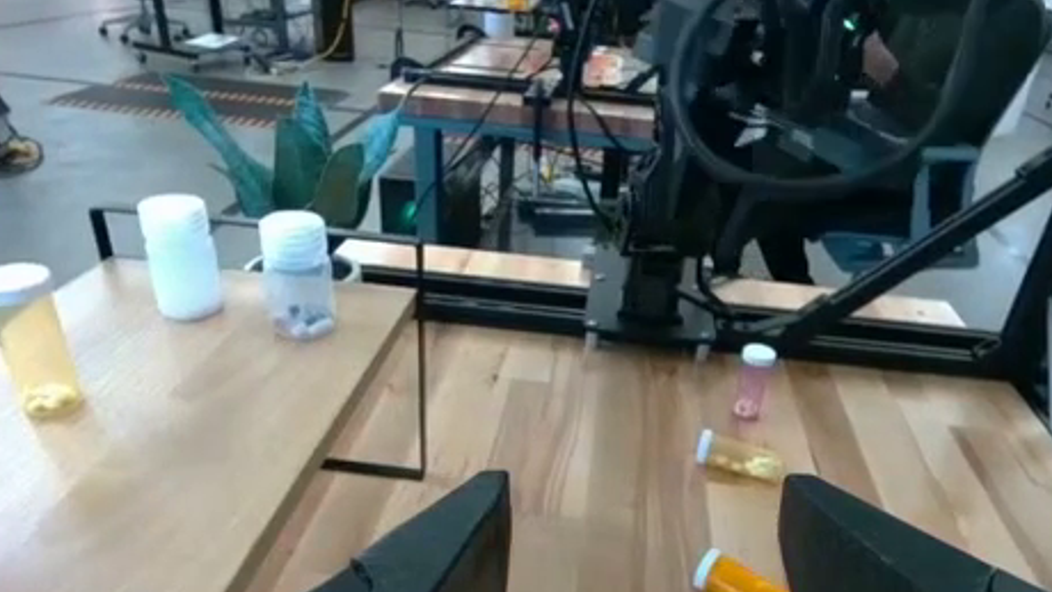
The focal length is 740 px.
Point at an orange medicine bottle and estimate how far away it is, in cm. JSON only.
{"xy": [737, 588], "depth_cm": 45.1}
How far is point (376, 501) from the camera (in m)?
0.509
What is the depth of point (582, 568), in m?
0.471
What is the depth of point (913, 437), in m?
0.628
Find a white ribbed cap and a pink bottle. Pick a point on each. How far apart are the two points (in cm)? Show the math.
White ribbed cap: at (291, 229), depth ≈ 37.6 cm
Pink bottle: at (758, 355), depth ≈ 60.3 cm
Offset across the image ≈ 29.3 cm
Depth offset = 60.3 − 37.6 = 22.7 cm
Distance = √(offset across the image² + depth offset²) = √(29.3² + 22.7²) = 37.1 cm
